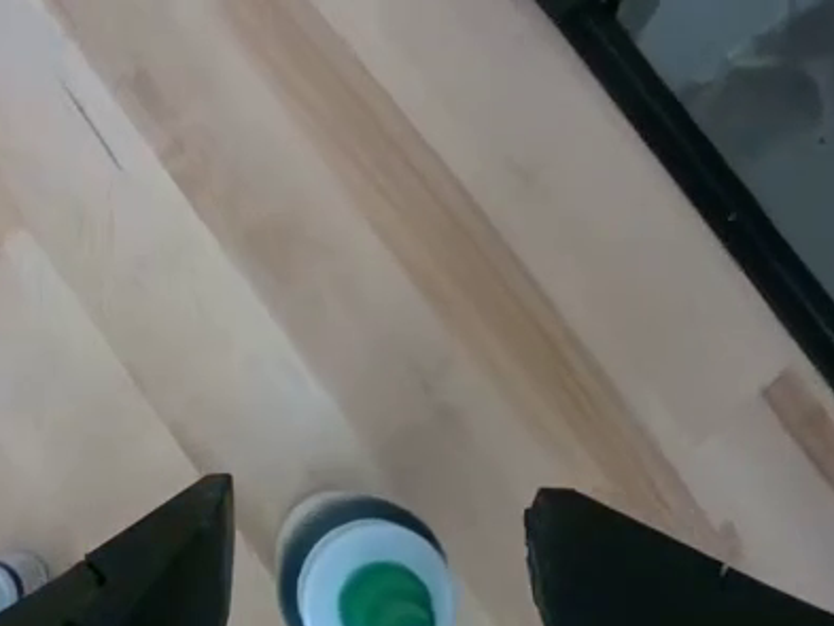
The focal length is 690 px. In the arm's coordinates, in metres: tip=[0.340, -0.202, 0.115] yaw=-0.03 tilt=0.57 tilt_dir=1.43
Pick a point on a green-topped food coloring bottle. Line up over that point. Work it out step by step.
Green-topped food coloring bottle: at (366, 605)
Spot straight below the gripper: (379, 511)
Offset right in the image ~ -0.004 m
Offset up in the image ~ -0.015 m
Image right, in the arm's axes = (cos(yaw), sin(yaw)) = (cos(-0.03), sin(-0.03)) = (1.000, -0.030)
Image up, in the arm's axes = (-sin(yaw), cos(yaw)) = (0.030, 1.000)
Move = offset right * image right + offset up * image up = -0.004 * (1.000, -0.030) + (-0.015) * (0.030, 1.000) = (-0.004, -0.015) m
Goal = tip + move = (0.340, -0.202) + (-0.004, -0.015) = (0.336, -0.217) m
Length of the move = sqrt((-0.004)**2 + (-0.015)**2) = 0.016 m
Lined up already (within 0.02 m)? 0.016 < 0.02, so yes
